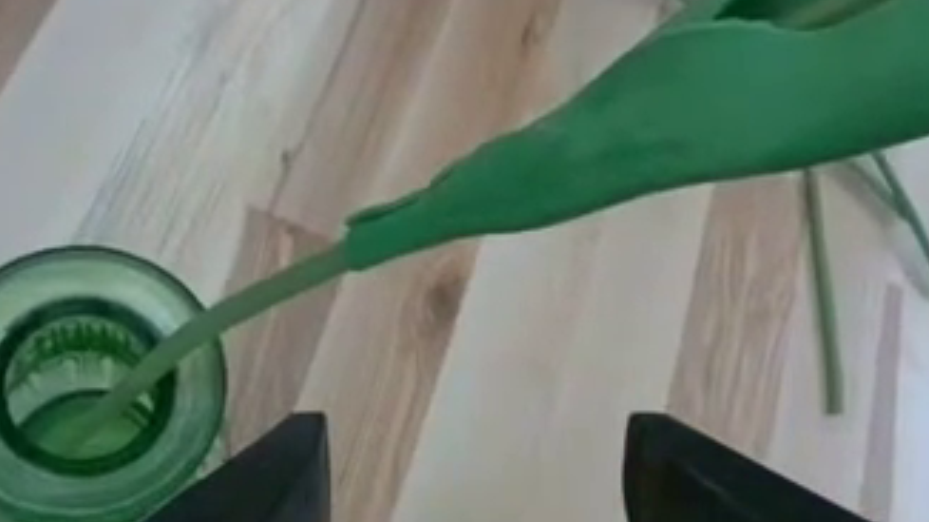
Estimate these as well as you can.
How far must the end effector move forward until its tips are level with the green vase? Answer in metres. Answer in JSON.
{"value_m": 0.037}
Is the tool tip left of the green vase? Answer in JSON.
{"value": false}
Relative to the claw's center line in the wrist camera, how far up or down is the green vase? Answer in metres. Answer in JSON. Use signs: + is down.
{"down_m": 0.027}
